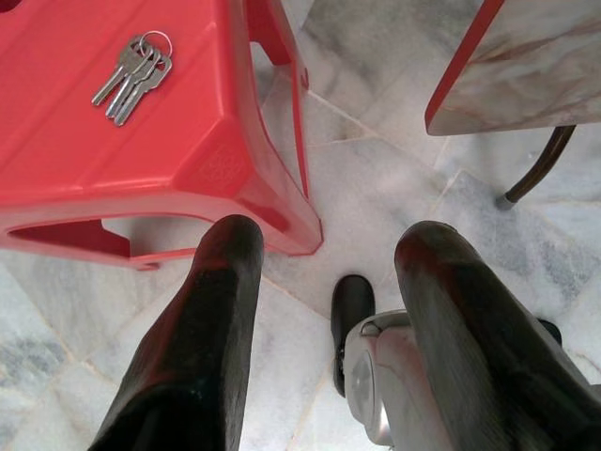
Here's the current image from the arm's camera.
The estimated distance from the stool at (189, 141) to the point at (237, 74) is 5.8 cm.
As far as I can tell, the stool at (189, 141) is 22.0 cm from the camera.
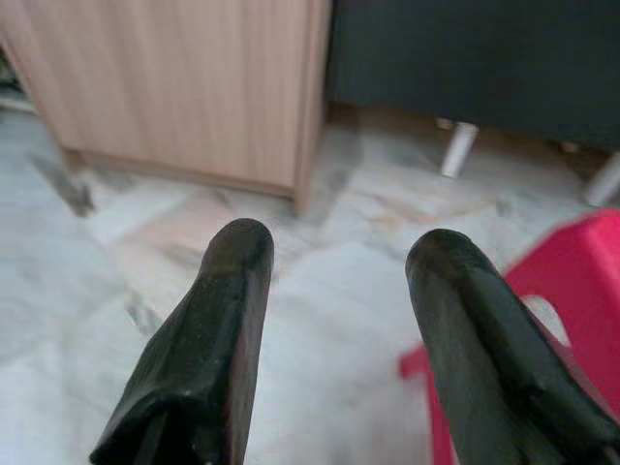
The estimated distance from the stool at (572, 291) to the point at (102, 257) is 82.0 cm.
As far as I can tell, the stool at (572, 291) is 35.1 cm from the camera.
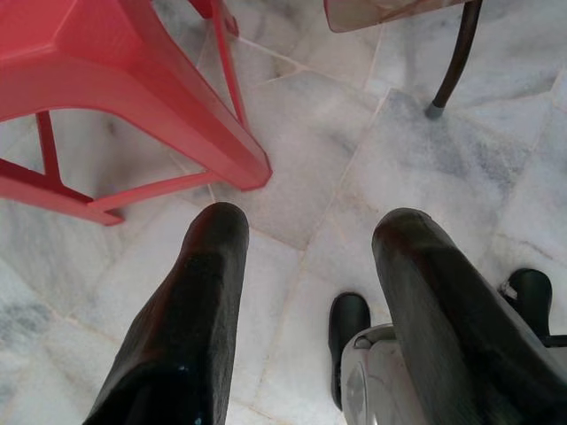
The estimated distance from the red stool at (114, 79) to the point at (302, 357) is 52.8 cm.
As far as I can tell, the point at (58, 247) is 69.0 cm from the camera.
